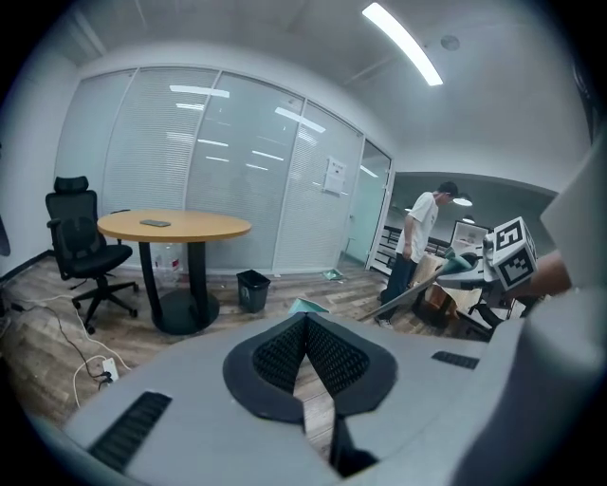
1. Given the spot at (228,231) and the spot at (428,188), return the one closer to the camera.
the spot at (228,231)
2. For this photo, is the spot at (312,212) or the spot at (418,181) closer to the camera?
the spot at (312,212)
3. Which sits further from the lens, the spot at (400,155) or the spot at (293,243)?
the spot at (400,155)
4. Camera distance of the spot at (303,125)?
1.47 m
